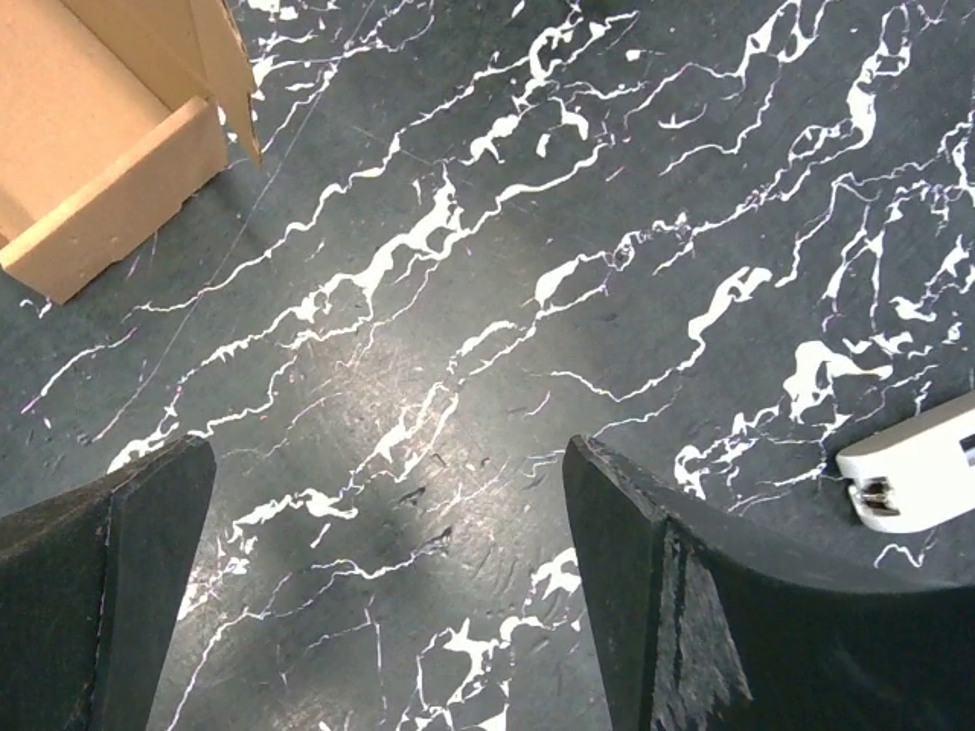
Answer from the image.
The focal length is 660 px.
How far does the TCP still need to travel forward to reach the level of the cardboard located at (38, 102)? Give it in cm. Answer in JSON. -> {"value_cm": 18.3}
Should you shift left or right to be lined up with the cardboard located at (38, 102)? Answer in JSON. -> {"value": "left"}
